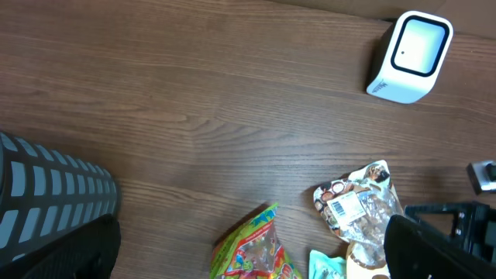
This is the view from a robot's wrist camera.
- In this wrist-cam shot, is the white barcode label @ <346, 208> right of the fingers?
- yes
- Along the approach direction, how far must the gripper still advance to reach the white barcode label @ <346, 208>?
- 22.9 centimeters
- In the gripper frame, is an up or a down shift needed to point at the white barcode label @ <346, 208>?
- down
